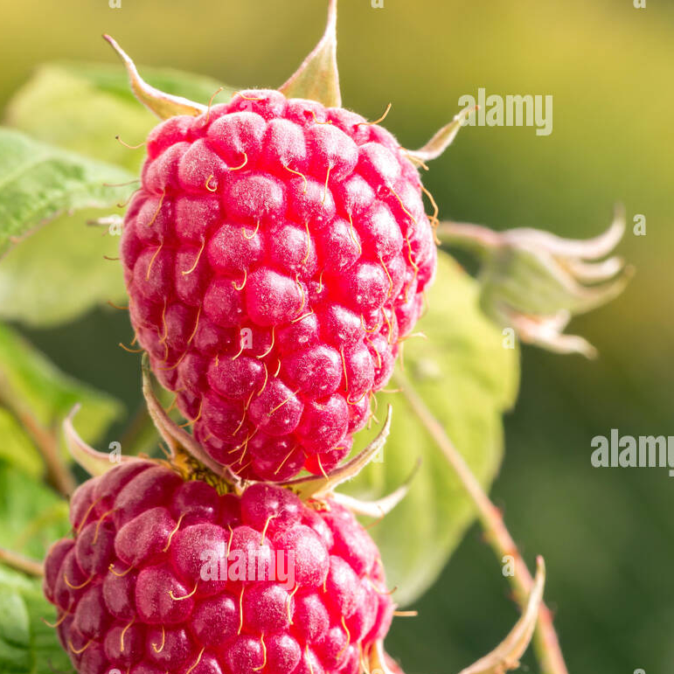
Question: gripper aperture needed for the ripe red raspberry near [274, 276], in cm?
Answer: 2.1 cm

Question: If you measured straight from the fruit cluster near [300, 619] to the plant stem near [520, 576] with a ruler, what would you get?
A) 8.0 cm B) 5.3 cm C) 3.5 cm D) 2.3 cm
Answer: C

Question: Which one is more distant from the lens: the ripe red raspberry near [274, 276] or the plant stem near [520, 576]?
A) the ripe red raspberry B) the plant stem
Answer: B

